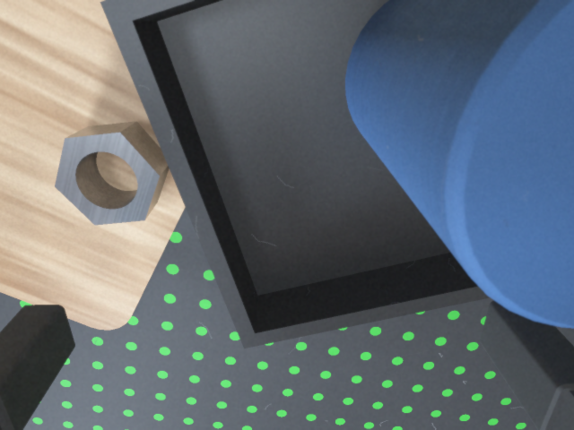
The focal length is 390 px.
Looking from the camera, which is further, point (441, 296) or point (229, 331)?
point (229, 331)

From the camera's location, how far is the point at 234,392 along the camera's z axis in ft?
0.53

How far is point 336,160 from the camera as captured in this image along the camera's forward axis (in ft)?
0.38

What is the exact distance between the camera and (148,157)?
0.349 feet

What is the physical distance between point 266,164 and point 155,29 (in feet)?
0.15

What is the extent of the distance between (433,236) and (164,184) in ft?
0.28

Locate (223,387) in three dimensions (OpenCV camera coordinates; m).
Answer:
(-0.026, 0.071, 0.161)

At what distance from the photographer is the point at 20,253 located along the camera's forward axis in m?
0.13

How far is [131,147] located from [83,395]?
11.9 centimetres

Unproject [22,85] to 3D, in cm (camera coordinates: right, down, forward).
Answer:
(-7.4, -3.6, 10.8)

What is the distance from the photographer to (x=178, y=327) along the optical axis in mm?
147

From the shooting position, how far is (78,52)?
0.344 ft

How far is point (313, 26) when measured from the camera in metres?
0.10

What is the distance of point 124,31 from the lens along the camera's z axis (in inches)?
3.28

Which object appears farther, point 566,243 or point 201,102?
point 201,102

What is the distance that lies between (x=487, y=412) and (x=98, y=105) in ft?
0.62

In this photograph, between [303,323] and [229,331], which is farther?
[229,331]
